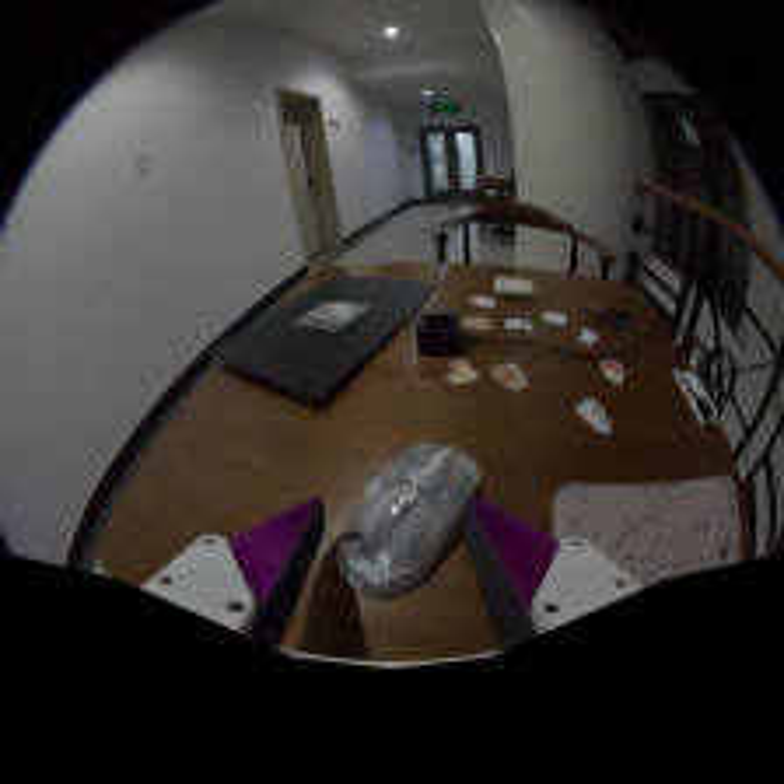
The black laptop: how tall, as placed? ~18mm
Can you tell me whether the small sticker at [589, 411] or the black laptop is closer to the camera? the small sticker
